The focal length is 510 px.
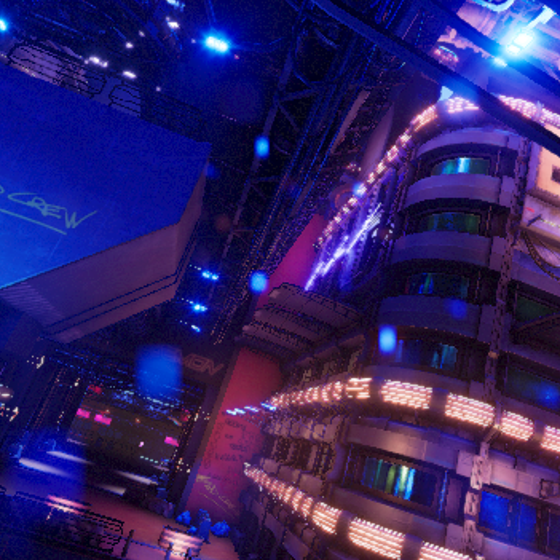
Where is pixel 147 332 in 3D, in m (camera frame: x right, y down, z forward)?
(-9.65, 3.66, 39.38)

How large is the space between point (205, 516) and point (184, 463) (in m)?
6.18

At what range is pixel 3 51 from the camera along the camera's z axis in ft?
129

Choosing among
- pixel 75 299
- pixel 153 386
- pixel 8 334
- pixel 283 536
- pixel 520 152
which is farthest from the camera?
pixel 153 386

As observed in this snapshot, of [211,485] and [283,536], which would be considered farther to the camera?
[211,485]

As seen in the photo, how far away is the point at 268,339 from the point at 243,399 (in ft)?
22.9

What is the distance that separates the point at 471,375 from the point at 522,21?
1411 cm

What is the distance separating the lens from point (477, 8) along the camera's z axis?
64.8 ft

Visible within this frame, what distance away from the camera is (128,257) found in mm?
15947

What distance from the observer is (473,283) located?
2043 cm

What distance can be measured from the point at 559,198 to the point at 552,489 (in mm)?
10776

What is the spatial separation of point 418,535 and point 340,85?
14.8m

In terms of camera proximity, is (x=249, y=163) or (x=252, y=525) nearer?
(x=249, y=163)

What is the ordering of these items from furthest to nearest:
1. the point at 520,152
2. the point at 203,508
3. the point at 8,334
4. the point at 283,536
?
the point at 203,508 → the point at 283,536 → the point at 520,152 → the point at 8,334

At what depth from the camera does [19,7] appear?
29313 millimetres

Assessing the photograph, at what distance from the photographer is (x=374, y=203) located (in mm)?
28307

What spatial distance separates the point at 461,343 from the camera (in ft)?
64.5

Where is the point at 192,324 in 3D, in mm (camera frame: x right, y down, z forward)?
(-6756, 3288, 41674)

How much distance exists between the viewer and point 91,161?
14711 mm

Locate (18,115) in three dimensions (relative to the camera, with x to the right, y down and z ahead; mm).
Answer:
(-7343, -4731, 14628)

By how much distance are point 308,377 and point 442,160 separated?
1595 cm

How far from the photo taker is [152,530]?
31950mm

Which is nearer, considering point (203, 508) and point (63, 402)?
point (203, 508)
